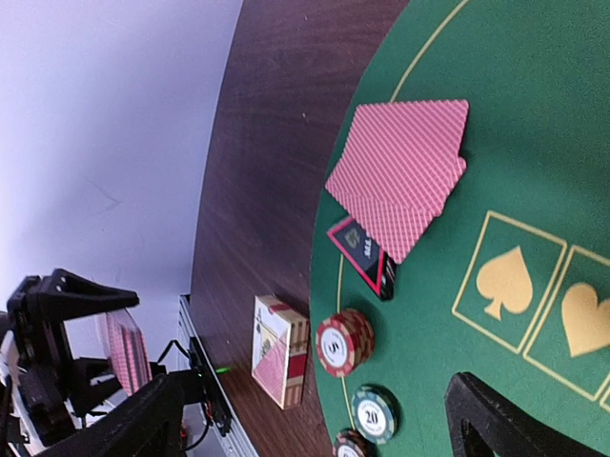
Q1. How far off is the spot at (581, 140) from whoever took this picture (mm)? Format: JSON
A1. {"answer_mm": 99}

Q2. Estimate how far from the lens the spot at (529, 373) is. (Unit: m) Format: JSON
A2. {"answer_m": 0.114}

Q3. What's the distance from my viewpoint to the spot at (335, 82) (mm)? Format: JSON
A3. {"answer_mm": 240}

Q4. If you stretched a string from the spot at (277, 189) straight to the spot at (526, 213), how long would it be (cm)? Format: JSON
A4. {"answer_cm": 23.1}

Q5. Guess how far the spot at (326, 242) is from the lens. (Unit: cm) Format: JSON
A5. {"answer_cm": 24.3}

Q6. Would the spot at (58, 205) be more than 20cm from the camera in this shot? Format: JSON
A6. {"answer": true}

